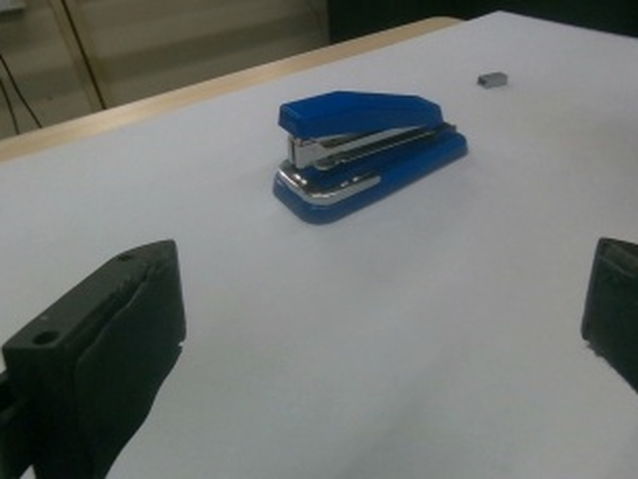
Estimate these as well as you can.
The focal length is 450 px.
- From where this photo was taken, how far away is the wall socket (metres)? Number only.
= 1.097
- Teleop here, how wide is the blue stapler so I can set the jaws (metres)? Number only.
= 0.067
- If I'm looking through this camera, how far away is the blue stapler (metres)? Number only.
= 0.277
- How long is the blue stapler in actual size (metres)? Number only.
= 0.113
